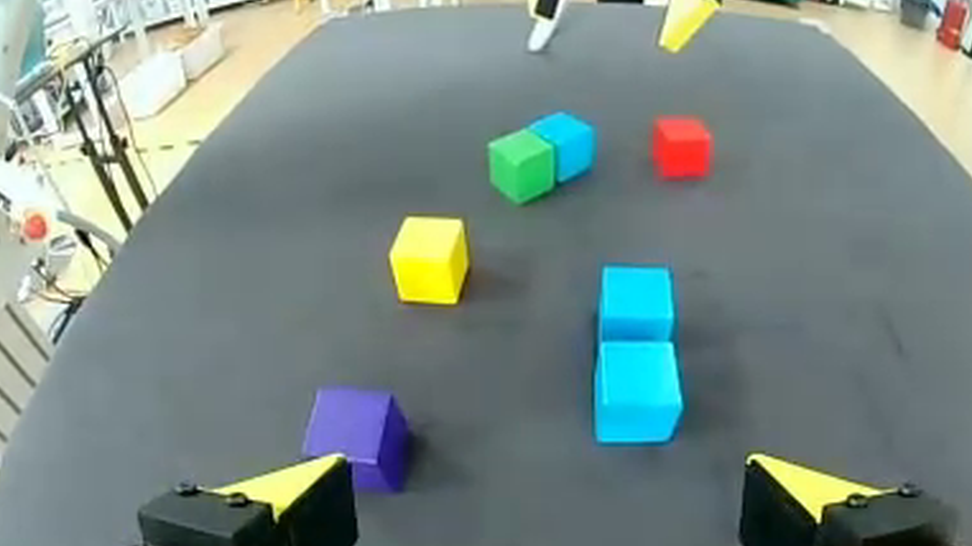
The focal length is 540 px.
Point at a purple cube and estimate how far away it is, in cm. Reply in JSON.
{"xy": [355, 422], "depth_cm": 18.0}
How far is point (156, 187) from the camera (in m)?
1.668
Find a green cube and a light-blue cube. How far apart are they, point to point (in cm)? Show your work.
Green cube: at (519, 159), depth ≈ 30.5 cm
Light-blue cube: at (639, 381), depth ≈ 19.8 cm
Offset across the image ≈ 11.9 cm
Depth offset = 30.5 - 19.8 = 10.7 cm
Straight-line distance = √(offset across the image² + depth offset²) = √(11.9² + 10.7²) = 16.0 cm
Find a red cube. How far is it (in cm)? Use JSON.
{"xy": [679, 139], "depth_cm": 32.8}
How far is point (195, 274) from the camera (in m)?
0.273
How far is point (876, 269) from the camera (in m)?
0.288
